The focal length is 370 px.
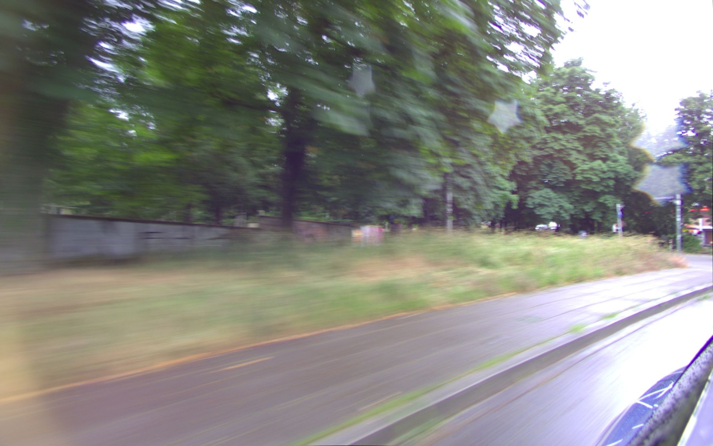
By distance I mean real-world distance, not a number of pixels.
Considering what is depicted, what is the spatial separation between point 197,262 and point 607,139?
3859cm

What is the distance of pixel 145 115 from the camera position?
16.6 ft

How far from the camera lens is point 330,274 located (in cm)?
681

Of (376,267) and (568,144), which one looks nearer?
(376,267)

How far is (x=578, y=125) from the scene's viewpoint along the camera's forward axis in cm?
3510

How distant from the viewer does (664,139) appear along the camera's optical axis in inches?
1262

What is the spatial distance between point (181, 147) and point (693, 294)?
19854mm

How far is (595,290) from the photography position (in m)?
7.84

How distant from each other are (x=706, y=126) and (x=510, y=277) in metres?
33.2

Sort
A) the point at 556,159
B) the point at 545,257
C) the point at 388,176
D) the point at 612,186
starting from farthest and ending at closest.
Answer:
the point at 556,159, the point at 612,186, the point at 545,257, the point at 388,176

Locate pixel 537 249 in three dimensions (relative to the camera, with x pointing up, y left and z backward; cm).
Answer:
(-81, -516, -1022)

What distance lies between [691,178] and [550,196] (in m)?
13.9

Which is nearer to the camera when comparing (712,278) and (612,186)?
(712,278)

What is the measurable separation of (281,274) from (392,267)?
8.87ft

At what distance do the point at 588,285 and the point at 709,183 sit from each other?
29789mm

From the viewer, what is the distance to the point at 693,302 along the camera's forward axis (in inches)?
303

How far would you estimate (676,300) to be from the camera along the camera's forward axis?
7307 mm

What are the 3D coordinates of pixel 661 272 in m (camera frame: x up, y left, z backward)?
(-1.63, -9.85, -11.72)

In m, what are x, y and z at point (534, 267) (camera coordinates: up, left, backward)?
(-1.09, -4.30, -8.68)

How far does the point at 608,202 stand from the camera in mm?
32302

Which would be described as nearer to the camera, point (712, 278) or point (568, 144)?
point (712, 278)

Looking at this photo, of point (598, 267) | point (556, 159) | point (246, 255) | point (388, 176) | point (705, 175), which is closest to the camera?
point (246, 255)

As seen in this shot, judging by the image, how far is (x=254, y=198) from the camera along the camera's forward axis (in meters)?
25.9
